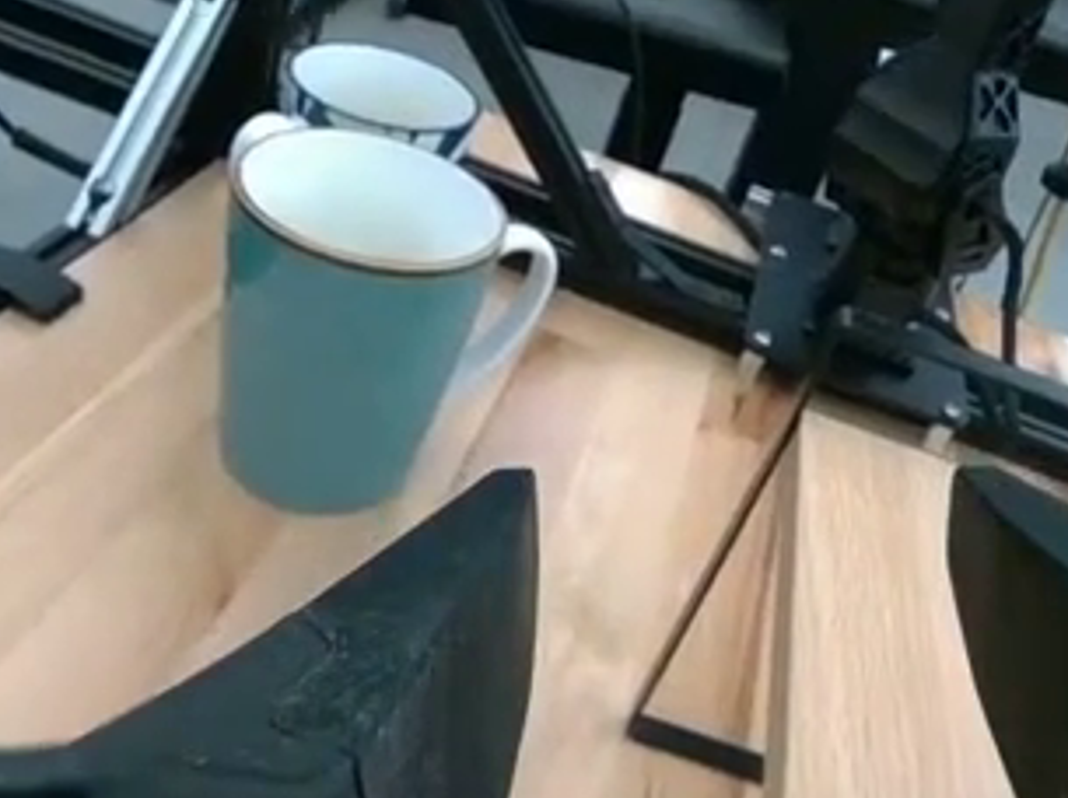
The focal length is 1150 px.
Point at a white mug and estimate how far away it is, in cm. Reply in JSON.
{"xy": [383, 96], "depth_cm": 49.2}
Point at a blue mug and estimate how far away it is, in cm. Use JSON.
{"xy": [362, 327], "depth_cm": 37.6}
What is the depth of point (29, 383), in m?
0.436
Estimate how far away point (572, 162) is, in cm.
59.5
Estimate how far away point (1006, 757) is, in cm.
9.5
